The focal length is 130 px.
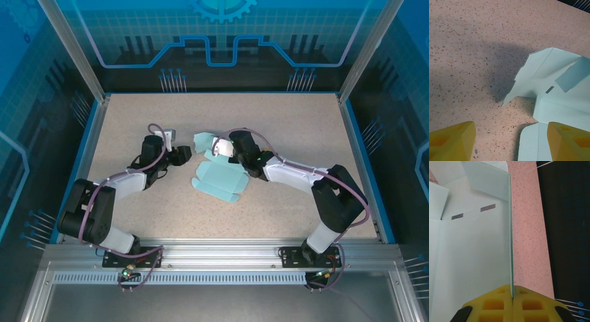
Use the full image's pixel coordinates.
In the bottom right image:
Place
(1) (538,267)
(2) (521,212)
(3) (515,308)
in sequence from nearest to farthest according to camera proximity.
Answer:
(3) (515,308) < (2) (521,212) < (1) (538,267)

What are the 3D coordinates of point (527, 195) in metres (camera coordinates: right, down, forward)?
(0.052, -0.131, 0.373)

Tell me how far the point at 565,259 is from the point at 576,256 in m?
0.04

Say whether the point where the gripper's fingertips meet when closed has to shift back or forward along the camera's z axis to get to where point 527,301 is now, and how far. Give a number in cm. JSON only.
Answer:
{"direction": "back", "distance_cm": 2.2}

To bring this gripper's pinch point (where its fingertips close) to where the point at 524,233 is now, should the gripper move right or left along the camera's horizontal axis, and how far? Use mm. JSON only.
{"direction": "right", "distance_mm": 38}

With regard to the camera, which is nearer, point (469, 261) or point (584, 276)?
point (469, 261)

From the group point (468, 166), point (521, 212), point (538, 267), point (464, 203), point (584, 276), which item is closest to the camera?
point (468, 166)

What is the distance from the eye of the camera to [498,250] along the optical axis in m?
0.13

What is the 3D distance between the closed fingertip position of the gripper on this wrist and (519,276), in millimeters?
235

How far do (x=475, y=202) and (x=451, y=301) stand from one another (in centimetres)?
12.1

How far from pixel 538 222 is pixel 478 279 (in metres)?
0.33

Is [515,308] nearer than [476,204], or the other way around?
[515,308]

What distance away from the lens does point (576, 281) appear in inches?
18.21

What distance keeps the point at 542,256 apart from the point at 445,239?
1.085ft

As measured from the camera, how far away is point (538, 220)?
41.8 centimetres

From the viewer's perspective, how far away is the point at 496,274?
5.10 inches

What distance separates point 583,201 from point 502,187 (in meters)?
0.35

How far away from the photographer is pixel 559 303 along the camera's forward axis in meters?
0.06

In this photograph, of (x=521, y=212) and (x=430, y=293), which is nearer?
(x=430, y=293)

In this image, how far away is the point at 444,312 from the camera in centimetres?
15.1

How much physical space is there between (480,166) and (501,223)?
0.208 ft

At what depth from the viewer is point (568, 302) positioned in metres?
0.50

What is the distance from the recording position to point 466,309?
0.06 m

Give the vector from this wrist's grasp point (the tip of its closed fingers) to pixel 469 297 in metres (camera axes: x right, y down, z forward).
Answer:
(-0.045, 0.025, 0.047)

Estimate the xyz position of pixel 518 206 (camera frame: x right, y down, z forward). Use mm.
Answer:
(22, -88, 332)

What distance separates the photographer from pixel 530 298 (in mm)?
71

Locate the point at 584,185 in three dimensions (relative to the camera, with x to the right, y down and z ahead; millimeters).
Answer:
(222, -167, 382)
